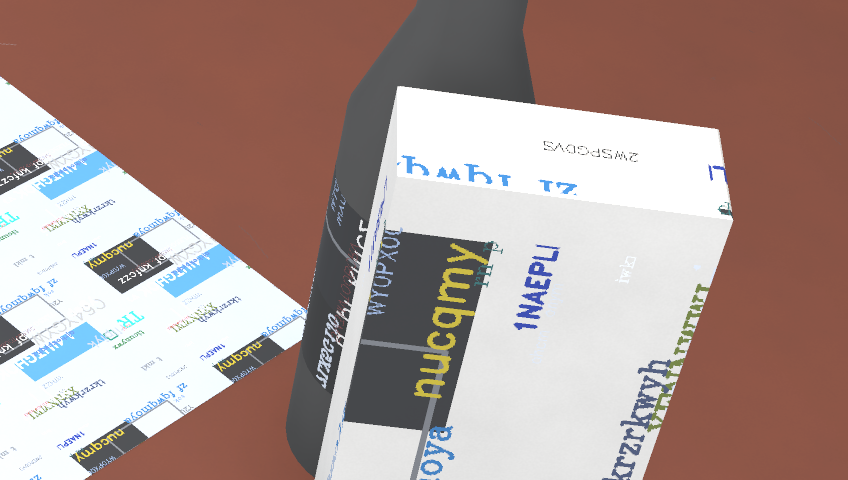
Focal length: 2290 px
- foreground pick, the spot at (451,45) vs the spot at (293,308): the spot at (451,45)
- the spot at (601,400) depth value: 0.672 m
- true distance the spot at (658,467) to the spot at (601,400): 0.131 m
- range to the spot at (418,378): 0.666 m
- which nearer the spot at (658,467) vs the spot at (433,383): the spot at (433,383)
